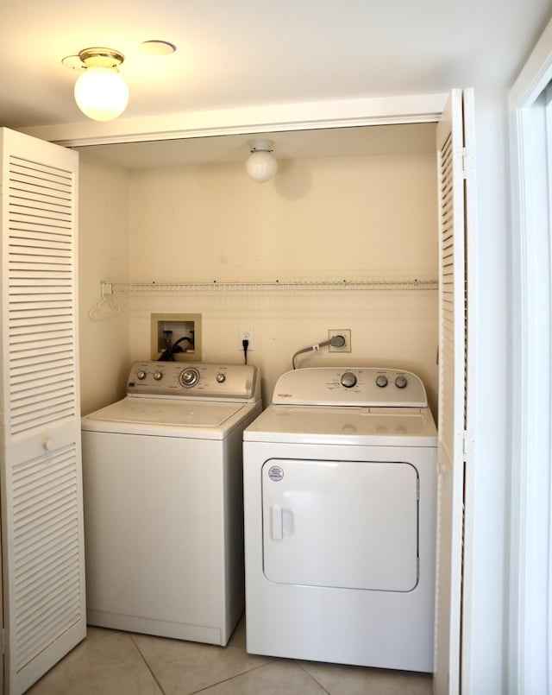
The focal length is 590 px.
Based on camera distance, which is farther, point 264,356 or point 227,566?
point 264,356

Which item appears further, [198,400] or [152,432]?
[198,400]

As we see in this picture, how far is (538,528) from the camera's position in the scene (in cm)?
178

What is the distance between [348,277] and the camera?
9.28ft

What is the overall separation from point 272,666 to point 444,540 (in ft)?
2.97

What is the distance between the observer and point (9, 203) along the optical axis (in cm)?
196

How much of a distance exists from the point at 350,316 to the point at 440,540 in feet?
3.90

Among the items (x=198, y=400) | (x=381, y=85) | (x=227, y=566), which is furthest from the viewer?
(x=198, y=400)

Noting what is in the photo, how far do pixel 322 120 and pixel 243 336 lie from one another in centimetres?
118

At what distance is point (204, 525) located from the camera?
229 centimetres

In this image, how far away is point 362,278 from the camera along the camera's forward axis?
2812 millimetres

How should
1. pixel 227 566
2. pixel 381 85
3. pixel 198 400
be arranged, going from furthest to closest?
pixel 198 400 → pixel 227 566 → pixel 381 85

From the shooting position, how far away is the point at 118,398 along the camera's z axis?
300 centimetres

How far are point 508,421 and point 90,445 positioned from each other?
1596 millimetres

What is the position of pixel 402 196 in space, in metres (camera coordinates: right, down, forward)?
(0.58, -0.70, 2.75)

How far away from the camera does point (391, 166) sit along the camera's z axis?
2.74 metres

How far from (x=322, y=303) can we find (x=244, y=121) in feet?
3.25

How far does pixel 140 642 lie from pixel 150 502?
58 cm

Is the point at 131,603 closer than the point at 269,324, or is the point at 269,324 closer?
the point at 131,603

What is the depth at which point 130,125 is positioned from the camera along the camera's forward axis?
2238mm

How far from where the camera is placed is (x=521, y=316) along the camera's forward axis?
1.82m

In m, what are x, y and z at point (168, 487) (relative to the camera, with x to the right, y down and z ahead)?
(-0.42, 0.54, 2.31)

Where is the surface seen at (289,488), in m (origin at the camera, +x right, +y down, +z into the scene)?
(0.05, 0.51, 2.16)
